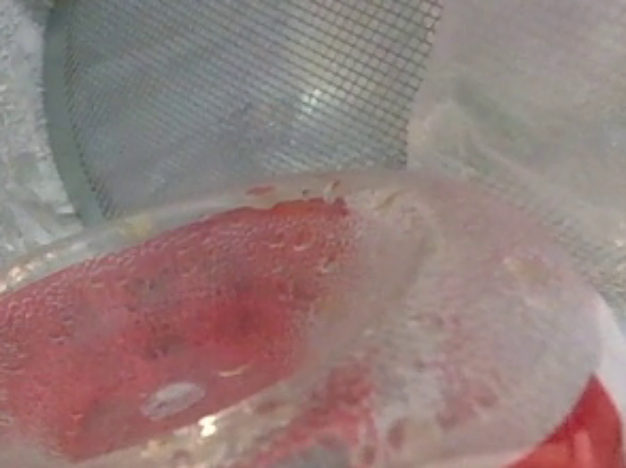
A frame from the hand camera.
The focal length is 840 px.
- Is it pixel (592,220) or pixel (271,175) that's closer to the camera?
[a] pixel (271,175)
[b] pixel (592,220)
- b
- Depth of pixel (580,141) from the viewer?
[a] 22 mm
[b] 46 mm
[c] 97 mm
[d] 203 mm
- d
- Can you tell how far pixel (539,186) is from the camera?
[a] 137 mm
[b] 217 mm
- b
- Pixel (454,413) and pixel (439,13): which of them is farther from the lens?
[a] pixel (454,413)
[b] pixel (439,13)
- b
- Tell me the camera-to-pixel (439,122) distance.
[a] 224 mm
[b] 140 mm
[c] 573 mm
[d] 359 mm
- a
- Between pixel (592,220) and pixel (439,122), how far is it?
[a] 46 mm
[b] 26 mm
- a
